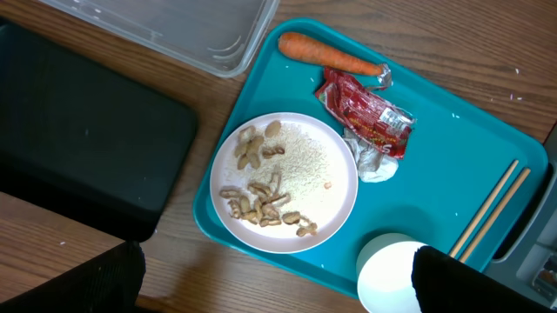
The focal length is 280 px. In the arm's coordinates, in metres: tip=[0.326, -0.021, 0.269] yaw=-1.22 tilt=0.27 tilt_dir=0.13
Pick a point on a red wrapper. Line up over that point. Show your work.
Red wrapper: pixel (366, 113)
Where the gripper would land: (265, 142)
Error right in the image ≈ 0.124 m
Error up in the image ≈ 0.039 m
Image right, in the arm's axes = (cos(yaw), sin(yaw)) = (cos(-1.22), sin(-1.22)) = (0.344, -0.939)
Image up, in the arm's axes = (-sin(yaw), cos(yaw)) = (0.939, 0.344)
Move = error right × image right + error up × image up = 0.124 × (0.344, -0.939) + 0.039 × (0.939, 0.344) = (0.079, -0.103) m
Goal = tip + move = (0.326, -0.021) + (0.079, -0.103) = (0.405, -0.124) m
Distance to move = √(0.079² + (-0.103)²) = 0.130 m
Lined up before moving (within 0.02 m)? 0.130 ≥ 0.02, so no
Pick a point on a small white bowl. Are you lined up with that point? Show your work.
Small white bowl: pixel (385, 257)
Where the gripper would land: (265, 142)
Error right in the image ≈ 0.170 m
Error up in the image ≈ -0.161 m
Image right, in the arm's axes = (cos(yaw), sin(yaw)) = (cos(-1.22), sin(-1.22)) = (0.344, -0.939)
Image up, in the arm's axes = (-sin(yaw), cos(yaw)) = (0.939, 0.344)
Move = error right × image right + error up × image up = 0.170 × (0.344, -0.939) + (-0.161) × (0.939, 0.344) = (-0.093, -0.215) m
Goal = tip + move = (0.326, -0.021) + (-0.093, -0.215) = (0.233, -0.236) m
Distance to move = √((-0.093)² + (-0.215)²) = 0.234 m
Lined up (within 0.02 m)? 0.234 ≥ 0.02, so no
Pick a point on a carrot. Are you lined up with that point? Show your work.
Carrot: pixel (300, 47)
Where the gripper would land: (265, 142)
Error right in the image ≈ 0.039 m
Error up in the image ≈ 0.112 m
Image right, in the arm's axes = (cos(yaw), sin(yaw)) = (cos(-1.22), sin(-1.22)) = (0.344, -0.939)
Image up, in the arm's axes = (-sin(yaw), cos(yaw)) = (0.939, 0.344)
Move = error right × image right + error up × image up = 0.039 × (0.344, -0.939) + 0.112 × (0.939, 0.344) = (0.119, 0.002) m
Goal = tip + move = (0.326, -0.021) + (0.119, 0.002) = (0.445, -0.019) m
Distance to move = √(0.119² + 0.002²) = 0.119 m
Lined up (within 0.02 m)? 0.119 ≥ 0.02, so no
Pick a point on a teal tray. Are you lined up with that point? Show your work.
Teal tray: pixel (465, 146)
Where the gripper would land: (265, 142)
Error right in the image ≈ 0.268 m
Error up in the image ≈ -0.003 m
Image right, in the arm's axes = (cos(yaw), sin(yaw)) = (cos(-1.22), sin(-1.22)) = (0.344, -0.939)
Image up, in the arm's axes = (-sin(yaw), cos(yaw)) = (0.939, 0.344)
Move = error right × image right + error up × image up = 0.268 × (0.344, -0.939) + (-0.003) × (0.939, 0.344) = (0.089, -0.253) m
Goal = tip + move = (0.326, -0.021) + (0.089, -0.253) = (0.415, -0.274) m
Distance to move = √(0.089² + (-0.253)²) = 0.268 m
Lined up (within 0.02 m)? 0.268 ≥ 0.02, so no
